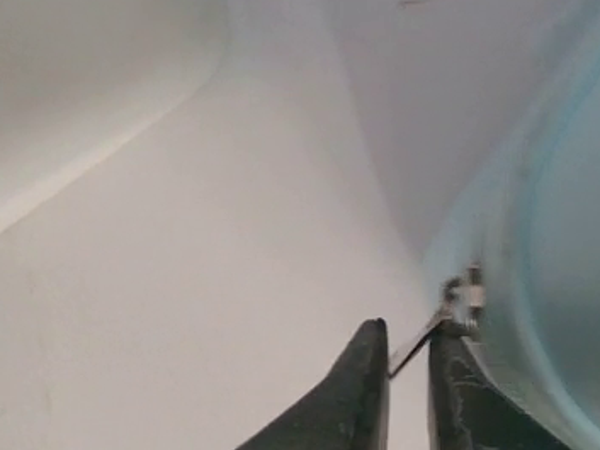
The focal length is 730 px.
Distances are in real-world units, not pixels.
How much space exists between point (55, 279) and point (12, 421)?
4.7cm

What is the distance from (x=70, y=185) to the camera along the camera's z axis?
0.811ft

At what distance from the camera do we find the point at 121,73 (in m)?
0.199

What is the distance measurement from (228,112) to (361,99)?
4.4cm

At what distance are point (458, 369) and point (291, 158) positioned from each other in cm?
14.7

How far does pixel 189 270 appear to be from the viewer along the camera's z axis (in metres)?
0.248

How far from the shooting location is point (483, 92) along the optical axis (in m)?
0.250

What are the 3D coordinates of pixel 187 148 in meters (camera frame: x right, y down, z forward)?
(-0.035, -0.025, 0.248)

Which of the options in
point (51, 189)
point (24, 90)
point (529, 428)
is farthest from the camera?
point (51, 189)

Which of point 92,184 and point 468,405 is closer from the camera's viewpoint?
point 468,405

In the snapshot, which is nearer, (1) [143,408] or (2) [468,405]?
(2) [468,405]

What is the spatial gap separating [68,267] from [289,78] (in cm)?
9.4

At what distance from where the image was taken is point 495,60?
9.85 inches

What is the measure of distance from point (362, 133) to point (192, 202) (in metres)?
0.061

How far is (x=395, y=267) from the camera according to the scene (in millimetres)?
249

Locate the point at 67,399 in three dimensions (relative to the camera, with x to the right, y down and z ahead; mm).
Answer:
(-74, 57, 247)

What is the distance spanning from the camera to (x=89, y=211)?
24.7 centimetres

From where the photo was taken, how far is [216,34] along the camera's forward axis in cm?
24.8

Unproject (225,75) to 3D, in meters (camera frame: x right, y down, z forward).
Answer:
(-0.023, -0.049, 0.249)

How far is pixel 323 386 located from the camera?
0.105 m

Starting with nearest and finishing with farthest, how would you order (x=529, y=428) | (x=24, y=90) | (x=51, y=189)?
(x=529, y=428) < (x=24, y=90) < (x=51, y=189)

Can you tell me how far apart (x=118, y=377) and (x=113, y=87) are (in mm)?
98
